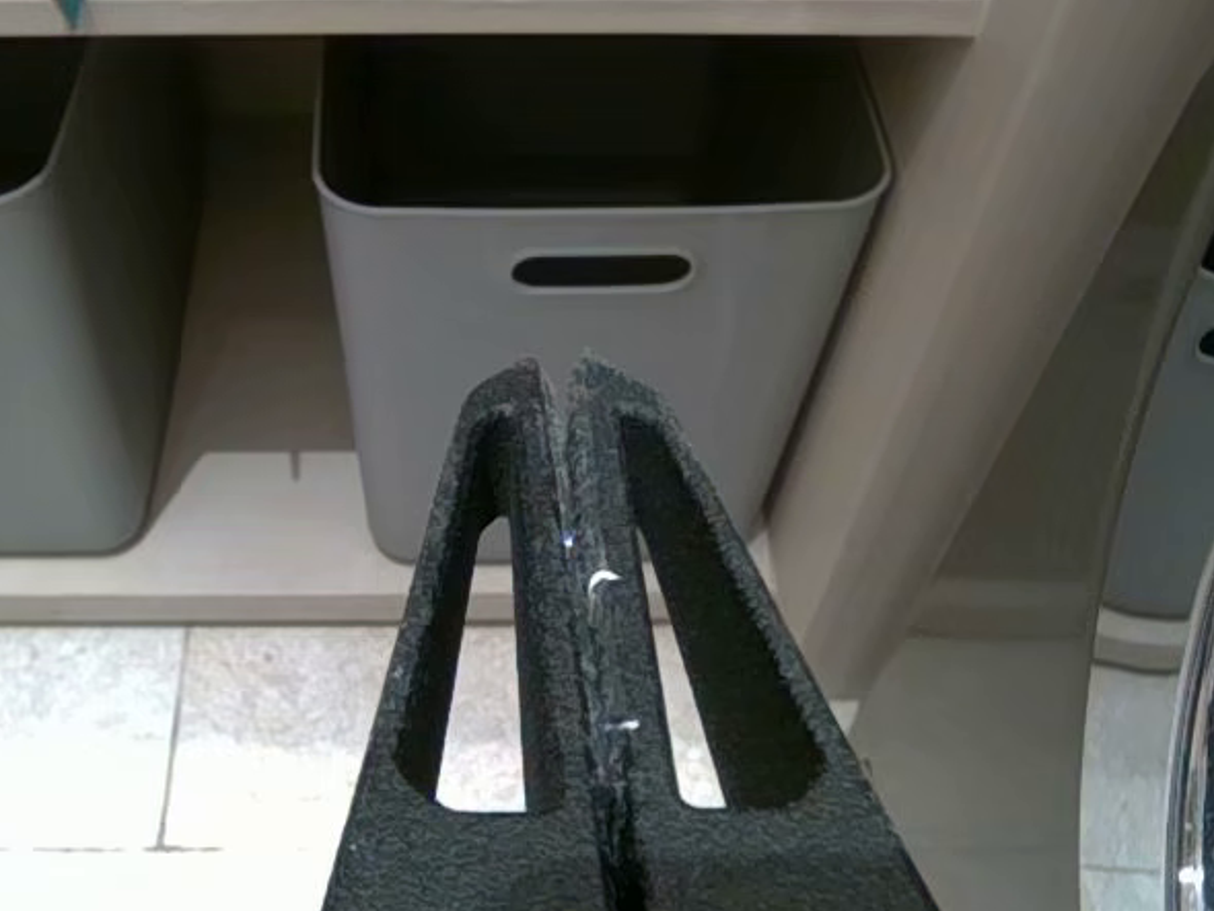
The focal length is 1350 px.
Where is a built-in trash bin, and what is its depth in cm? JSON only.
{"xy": [667, 159], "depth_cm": 86.0}
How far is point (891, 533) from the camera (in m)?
0.67
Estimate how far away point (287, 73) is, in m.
1.00
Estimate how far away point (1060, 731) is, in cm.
43.4
